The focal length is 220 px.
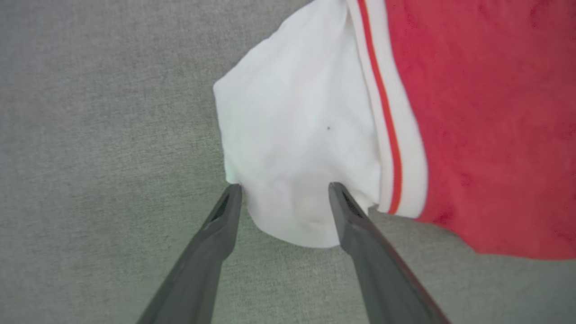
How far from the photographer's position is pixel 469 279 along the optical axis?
139 mm

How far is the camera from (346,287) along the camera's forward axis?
0.130m

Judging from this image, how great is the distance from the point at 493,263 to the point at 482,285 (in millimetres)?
17

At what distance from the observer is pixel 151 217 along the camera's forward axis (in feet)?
0.409

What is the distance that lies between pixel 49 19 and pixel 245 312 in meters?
0.209

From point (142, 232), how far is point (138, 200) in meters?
0.019

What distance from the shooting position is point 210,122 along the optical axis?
5.03 inches

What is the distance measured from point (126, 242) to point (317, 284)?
0.113m

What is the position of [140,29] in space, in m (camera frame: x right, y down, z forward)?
(-0.087, -0.075, 0.127)

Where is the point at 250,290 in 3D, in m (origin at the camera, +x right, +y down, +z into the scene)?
(-0.021, 0.079, 0.126)

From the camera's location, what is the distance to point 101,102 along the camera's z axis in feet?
0.406

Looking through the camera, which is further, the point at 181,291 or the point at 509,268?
the point at 509,268

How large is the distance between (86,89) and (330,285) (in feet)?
0.609

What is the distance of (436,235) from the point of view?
13.6 cm

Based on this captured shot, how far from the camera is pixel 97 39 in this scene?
0.411 feet

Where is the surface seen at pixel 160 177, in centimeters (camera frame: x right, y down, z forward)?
(-7.3, 1.3, 12.6)

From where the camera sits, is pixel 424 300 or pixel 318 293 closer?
pixel 424 300

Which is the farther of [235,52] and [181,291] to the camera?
[235,52]

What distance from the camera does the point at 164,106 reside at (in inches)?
5.06

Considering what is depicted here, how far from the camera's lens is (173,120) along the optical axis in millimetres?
129

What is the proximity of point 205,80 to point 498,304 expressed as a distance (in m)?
0.246
